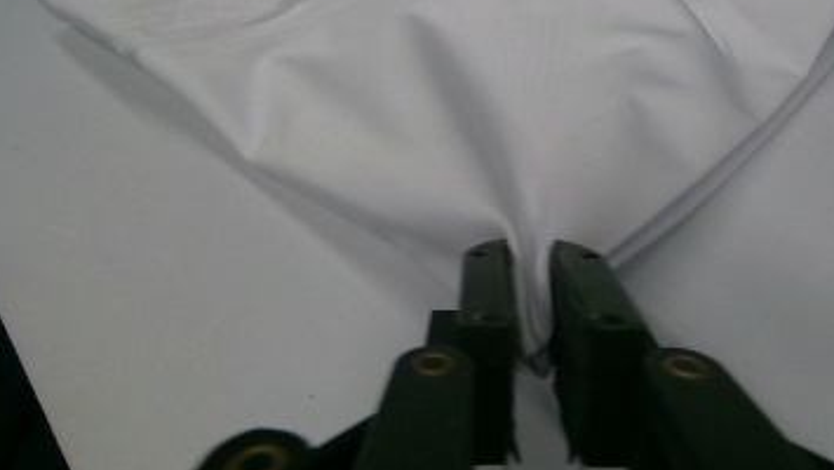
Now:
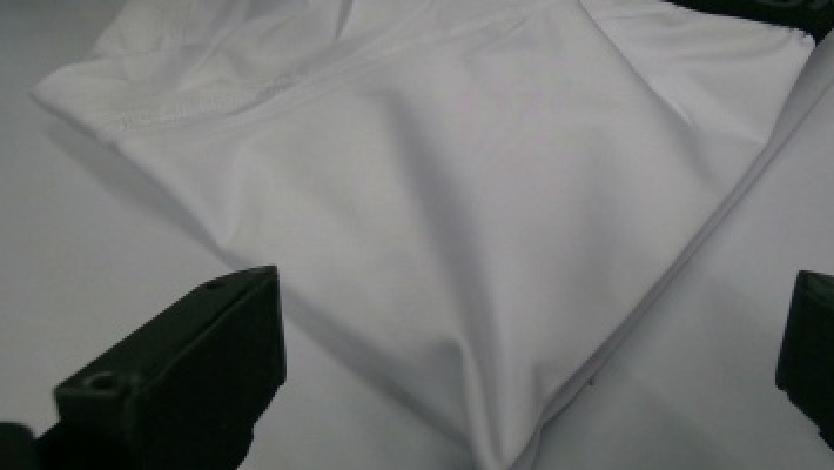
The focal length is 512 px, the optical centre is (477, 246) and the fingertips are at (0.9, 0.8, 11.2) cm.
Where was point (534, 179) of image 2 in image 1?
[566, 103]
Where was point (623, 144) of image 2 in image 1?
[658, 71]
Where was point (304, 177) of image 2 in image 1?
[331, 92]
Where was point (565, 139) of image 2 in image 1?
[598, 64]
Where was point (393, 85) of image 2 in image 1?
[421, 0]
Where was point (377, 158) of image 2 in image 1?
[406, 75]
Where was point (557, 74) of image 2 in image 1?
out of view
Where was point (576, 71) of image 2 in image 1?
out of view
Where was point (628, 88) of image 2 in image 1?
[666, 12]
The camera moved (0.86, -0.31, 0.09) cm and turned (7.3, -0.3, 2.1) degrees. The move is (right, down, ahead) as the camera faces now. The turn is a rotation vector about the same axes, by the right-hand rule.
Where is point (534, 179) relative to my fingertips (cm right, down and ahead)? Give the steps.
In image 1: (566, 103)
Lens distortion: small
With the camera's turn undone = (566, 103) rotated by (-7.3, 0.3, -2.1) degrees = (562, 168)
Parallax in x = 562 - 534 = 28 px
Pixels from centre = 562 - 477 = 85 px
Depth = (focal length * move right - pixels from centre * move ahead) / parallax = (512 * 0.86 - 85 * 0.09) / 28 = (440.32 - 7.65) / 28 = 432.67 / 28 = 15.5 cm
Right of the camera = (x - centre x) * depth / focal length = (534 - 477) * 15.5 / 512 = 1.7 cm
Down from the camera = (y - centre y) * depth / focal length = (179 - 246) * 15.5 / 512 = -2.0 cm
From the fingertips = (right, down, depth) - fingertips = (1.7, -2.0, 15.5) - (0.9, 0.8, 11.2) = (0.8, -2.8, 4.3) cm
Would the fingertips close on that exact spot? no
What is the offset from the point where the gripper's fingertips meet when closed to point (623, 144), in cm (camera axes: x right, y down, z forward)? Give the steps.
In image 1: (658, 71)
Lens distortion: small
With the camera's turn undone = (658, 71) rotated by (-7.3, 0.3, -2.1) degrees = (649, 135)
Parallax in x = 649 - 623 = 26 px
Pixels from centre = 649 - 477 = 172 px
Depth = (focal length * move right - pixels from centre * move ahead) / parallax = (512 * 0.86 - 172 * 0.09) / 26 = (440.32 - 15.48) / 26 = 424.84 / 26 = 16.3 cm
Right of the camera = (x - centre x) * depth / focal length = (623 - 477) * 16.3 / 512 = 4.6 cm
Down from the camera = (y - centre y) * depth / focal length = (144 - 246) * 16.3 / 512 = -3.2 cm
From the fingertips = (right, down, depth) - fingertips = (4.6, -3.2, 16.3) - (0.9, 0.8, 11.2) = (3.7, -4.0, 5.1) cm
Would the fingertips close on that exact spot? no
